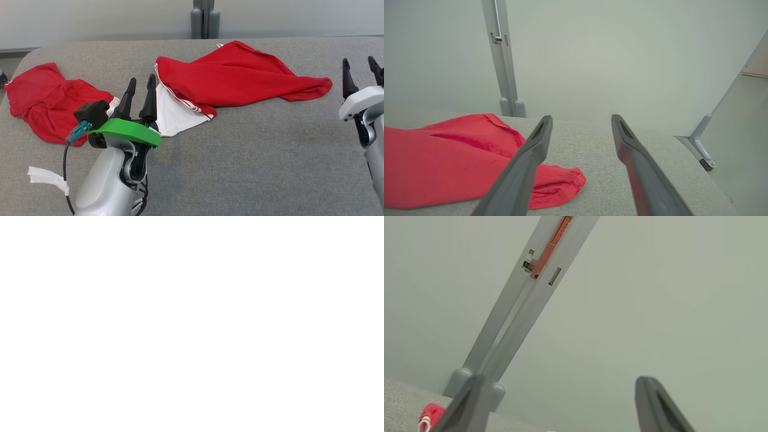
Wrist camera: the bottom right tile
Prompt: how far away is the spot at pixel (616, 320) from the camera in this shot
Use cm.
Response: Roughly 71.4 centimeters.

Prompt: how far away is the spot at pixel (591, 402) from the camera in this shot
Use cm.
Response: Roughly 78.5 centimeters.

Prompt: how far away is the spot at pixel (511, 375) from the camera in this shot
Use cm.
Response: Roughly 70.7 centimeters.

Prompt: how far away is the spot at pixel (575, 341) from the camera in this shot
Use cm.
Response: Roughly 71.0 centimeters.

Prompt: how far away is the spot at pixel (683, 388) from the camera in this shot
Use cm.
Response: Roughly 83.3 centimeters.

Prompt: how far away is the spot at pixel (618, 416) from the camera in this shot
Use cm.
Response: Roughly 82.0 centimeters.

